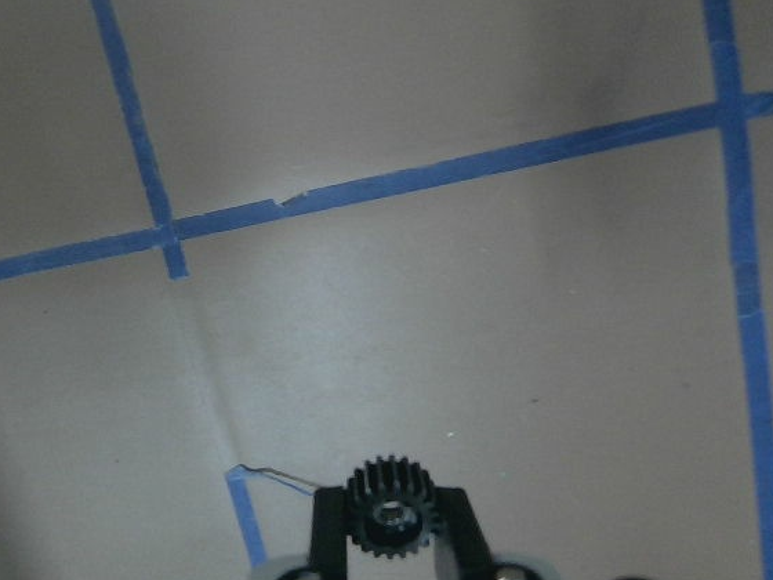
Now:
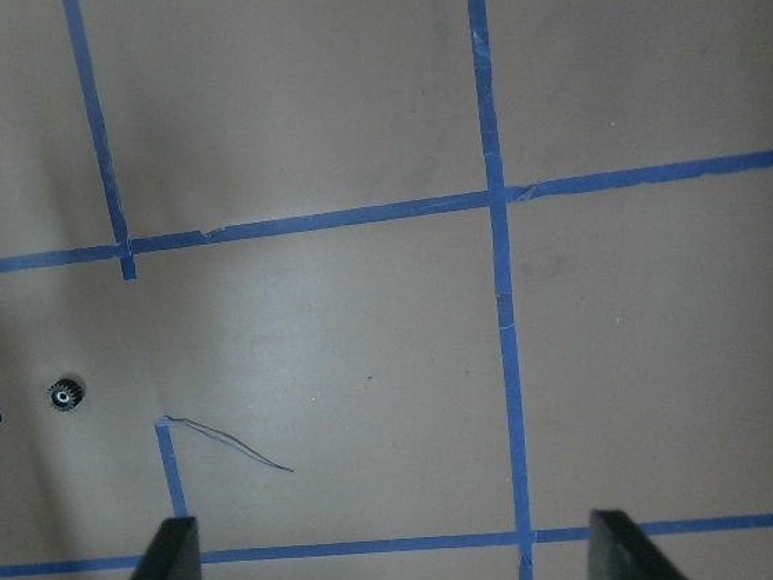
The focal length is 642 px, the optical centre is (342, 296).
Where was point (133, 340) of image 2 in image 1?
[188, 362]
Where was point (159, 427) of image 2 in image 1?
[232, 481]
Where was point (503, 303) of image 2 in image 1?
[743, 276]
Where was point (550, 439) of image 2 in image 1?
out of view
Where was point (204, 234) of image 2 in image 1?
[280, 203]
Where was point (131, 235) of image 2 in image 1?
[176, 213]
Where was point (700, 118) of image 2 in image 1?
out of view
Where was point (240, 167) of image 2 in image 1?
[328, 100]
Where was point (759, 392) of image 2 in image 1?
out of view
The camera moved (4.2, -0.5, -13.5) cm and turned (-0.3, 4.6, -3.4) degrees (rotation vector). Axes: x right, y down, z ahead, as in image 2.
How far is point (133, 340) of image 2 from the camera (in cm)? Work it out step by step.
In image 1: (188, 362)
Lens distortion: small
With the camera's turn undone = (188, 362) rotated by (0.3, -4.6, 3.4) degrees = (129, 349)
Parallax in y = 349 - 340 = 9 px, too small to triangulate
Depth by eye: about 44.7 cm
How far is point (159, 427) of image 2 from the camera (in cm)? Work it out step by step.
In image 1: (232, 481)
Lens distortion: small
With the camera's turn undone = (232, 481) rotated by (0.3, -4.6, 3.4) degrees = (167, 472)
Parallax in y = 472 - 427 = 45 px
Pixels from centre = 472 - 296 = 176 px
Depth = (focal length * move down - pixels from centre * move ahead) / parallax = (642 * (-0.5) - 176 * (-13.5)) / 45 = (-321 - (-2376)) / 45 = 2055 / 45 = 45.7 cm
